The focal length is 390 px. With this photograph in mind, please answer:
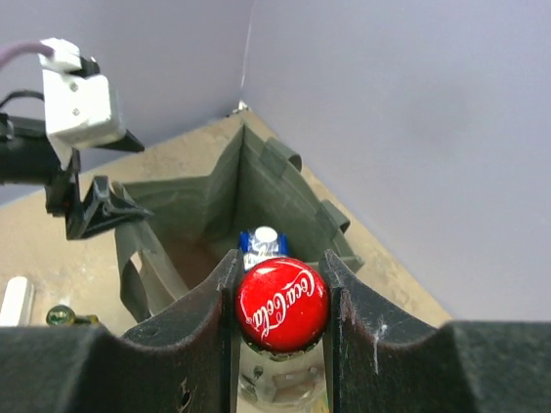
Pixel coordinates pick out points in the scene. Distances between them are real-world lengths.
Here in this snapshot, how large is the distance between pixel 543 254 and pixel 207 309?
621 millimetres

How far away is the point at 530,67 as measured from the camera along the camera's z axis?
0.471 metres

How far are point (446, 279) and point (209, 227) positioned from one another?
0.453m

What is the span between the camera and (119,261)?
1.341 feet

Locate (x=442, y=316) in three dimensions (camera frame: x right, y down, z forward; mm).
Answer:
(325, 216, 731)

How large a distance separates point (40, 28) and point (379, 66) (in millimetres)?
528

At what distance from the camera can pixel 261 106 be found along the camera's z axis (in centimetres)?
94.5

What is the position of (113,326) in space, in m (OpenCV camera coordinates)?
(-0.263, 0.196, 0.623)

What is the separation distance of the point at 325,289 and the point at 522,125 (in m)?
0.528

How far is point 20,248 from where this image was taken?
0.672 meters

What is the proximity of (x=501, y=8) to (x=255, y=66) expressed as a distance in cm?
54.3

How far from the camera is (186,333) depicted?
0.236ft

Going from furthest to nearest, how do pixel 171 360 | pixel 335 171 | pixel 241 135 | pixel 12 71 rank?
pixel 335 171
pixel 12 71
pixel 241 135
pixel 171 360

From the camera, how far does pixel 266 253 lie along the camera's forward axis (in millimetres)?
482

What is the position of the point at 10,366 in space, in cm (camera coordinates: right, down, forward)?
(-2.3, 1.4, 3.3)

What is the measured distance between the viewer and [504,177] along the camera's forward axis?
550 mm

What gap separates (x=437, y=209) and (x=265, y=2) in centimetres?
53.1

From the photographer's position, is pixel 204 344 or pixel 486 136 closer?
pixel 204 344

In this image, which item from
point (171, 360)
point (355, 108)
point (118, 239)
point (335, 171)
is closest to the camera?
point (171, 360)

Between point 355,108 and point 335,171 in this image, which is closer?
point 355,108

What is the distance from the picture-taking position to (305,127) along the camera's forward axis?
2.789ft

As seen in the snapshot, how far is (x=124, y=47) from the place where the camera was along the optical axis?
68.8 cm

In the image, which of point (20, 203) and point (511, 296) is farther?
point (20, 203)
